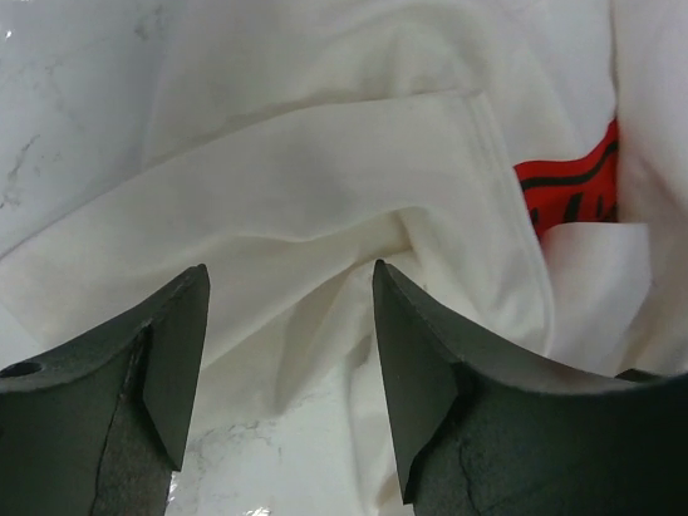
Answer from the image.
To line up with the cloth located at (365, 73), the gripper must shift right.
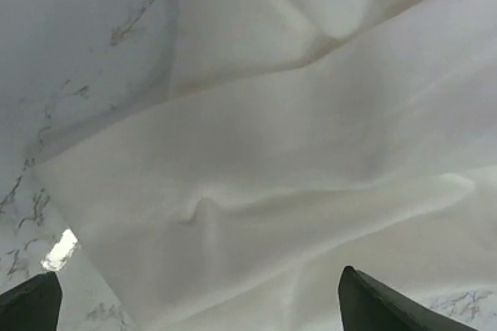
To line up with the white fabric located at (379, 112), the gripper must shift right.
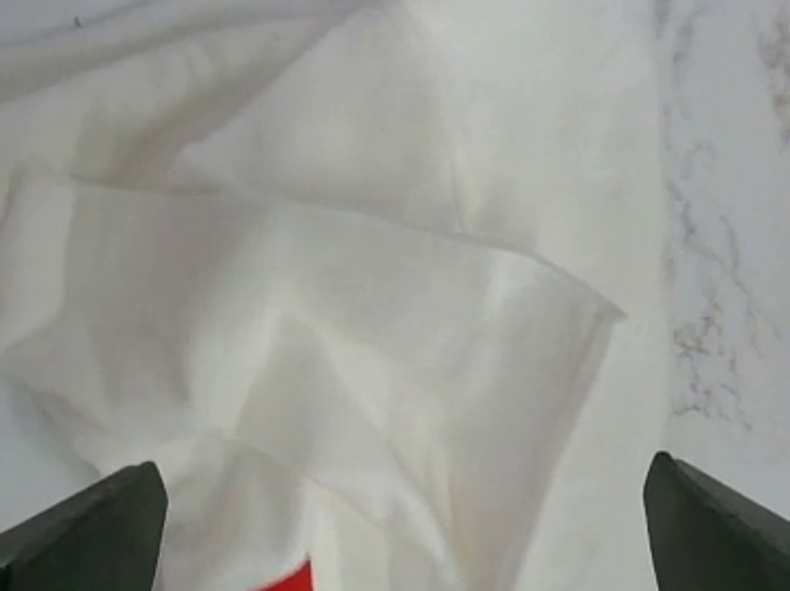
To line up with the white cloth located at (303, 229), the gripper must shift left.
